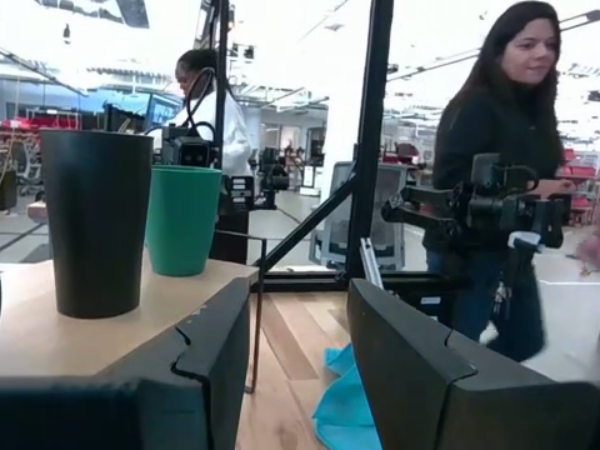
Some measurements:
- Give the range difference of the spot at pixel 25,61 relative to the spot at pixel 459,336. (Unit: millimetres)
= 4528
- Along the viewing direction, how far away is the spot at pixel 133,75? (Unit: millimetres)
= 4784
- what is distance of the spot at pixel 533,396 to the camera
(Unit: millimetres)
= 46
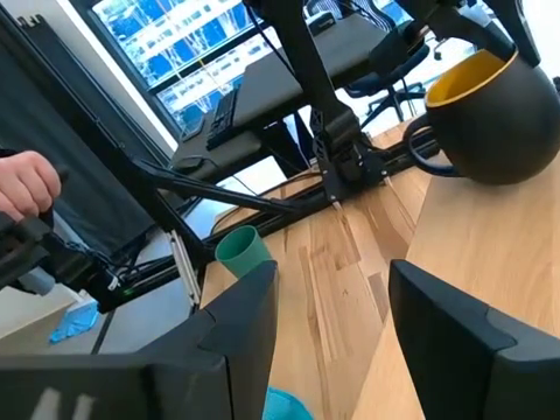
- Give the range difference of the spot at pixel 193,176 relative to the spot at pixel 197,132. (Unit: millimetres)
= -325
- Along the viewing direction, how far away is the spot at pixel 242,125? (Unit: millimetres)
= 1063
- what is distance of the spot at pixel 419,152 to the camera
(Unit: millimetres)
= 717
